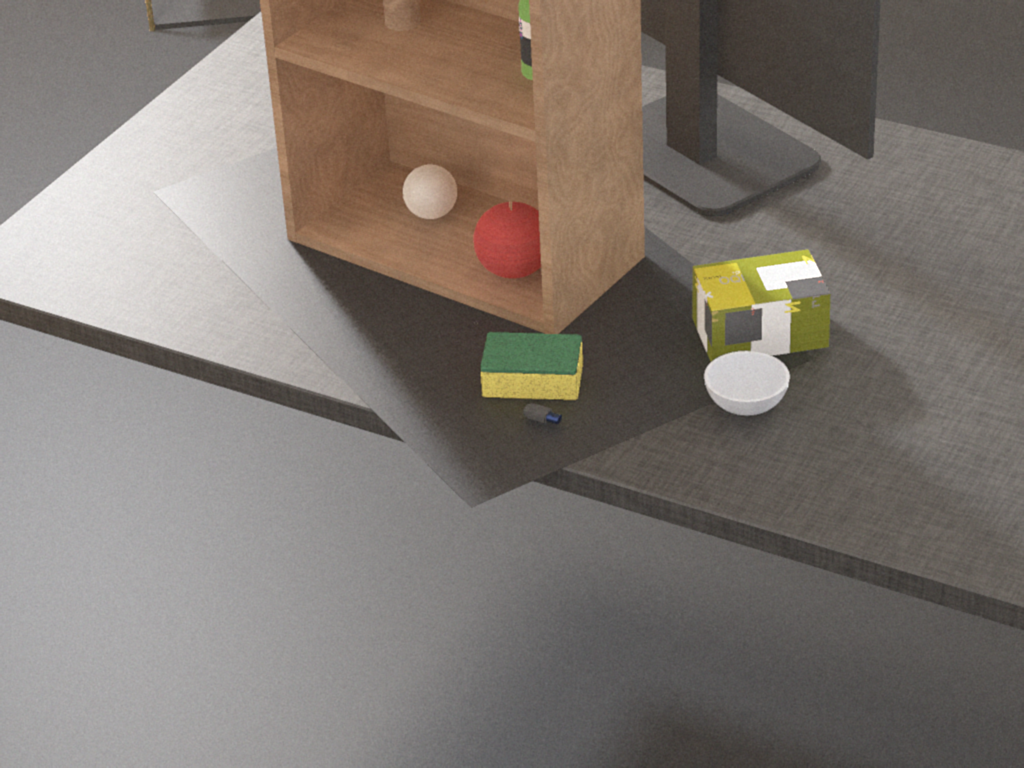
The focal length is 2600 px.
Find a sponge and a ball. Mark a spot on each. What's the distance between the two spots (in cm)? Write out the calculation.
Sponge: pixel (532, 366), depth ≈ 247.5 cm
Ball: pixel (430, 191), depth ≈ 269.5 cm
Gap in the image plane ≈ 21.0 cm
Depth gap = 269.5 − 247.5 = 22.0 cm
Straight-line distance = √(gap in the image plane² + depth gap²) = √(21.0² + 22.0²) = 30.4 cm
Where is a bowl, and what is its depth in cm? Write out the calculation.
Position in the image: (746, 382)
Opposite edges: (705, 383), (788, 383)
Apparent span = 788 − 705 = 83 px
Physical span ≈ 7.8 cm
Depth = focal length × physical span ÷ apparent span = 2600 × 7.8 ÷ 83 = 244.3 cm
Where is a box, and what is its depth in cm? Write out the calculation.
Position in the image: (761, 305)
Opposite edges: (693, 316), (830, 296)
Apparent span = √((830 − 693)² + (316 − 296)²) = 138 px
Physical span ≈ 13.7 cm
Depth = focal length × physical span ÷ apparent span = 2600 × 13.7 ÷ 138 = 258.1 cm
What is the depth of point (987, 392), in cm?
247.1
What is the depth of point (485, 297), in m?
2.614
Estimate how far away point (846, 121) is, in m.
2.607
